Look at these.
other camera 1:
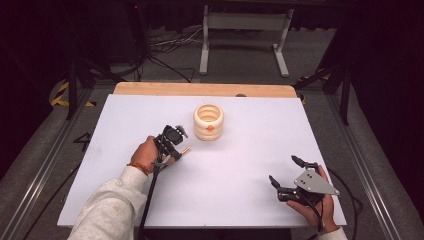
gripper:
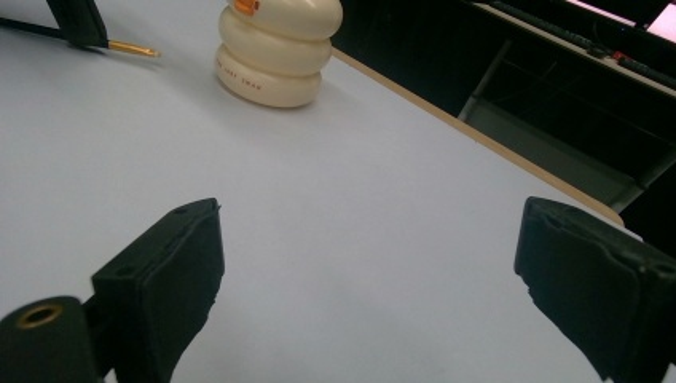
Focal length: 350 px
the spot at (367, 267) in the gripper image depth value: 21 cm
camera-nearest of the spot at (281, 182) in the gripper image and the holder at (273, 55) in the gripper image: The spot at (281, 182) in the gripper image
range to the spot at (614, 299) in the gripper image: 6 cm
